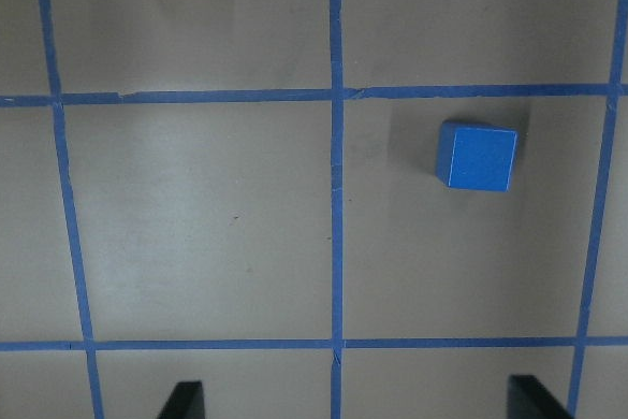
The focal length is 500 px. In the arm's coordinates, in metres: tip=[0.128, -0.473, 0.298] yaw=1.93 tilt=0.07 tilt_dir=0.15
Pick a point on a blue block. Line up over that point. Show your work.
Blue block: pixel (475, 150)
Where the gripper would land: (334, 212)
Error right in the picture ≈ 0.110 m
Error up in the picture ≈ 0.058 m
Picture right, in the arm's axes = (cos(yaw), sin(yaw)) = (cos(1.93), sin(1.93)) = (-0.352, 0.936)
Picture up, in the arm's axes = (-sin(yaw), cos(yaw)) = (-0.936, -0.352)
Move = error right × picture right + error up × picture up = 0.110 × (-0.352, 0.936) + 0.058 × (-0.936, -0.352) = (-0.093, 0.083) m
Goal = tip + move = (0.128, -0.473) + (-0.093, 0.083) = (0.035, -0.390) m
Distance to move = √((-0.093)² + 0.083²) = 0.125 m
Already lined up (within 0.02 m)? 0.125 ≥ 0.02, so no
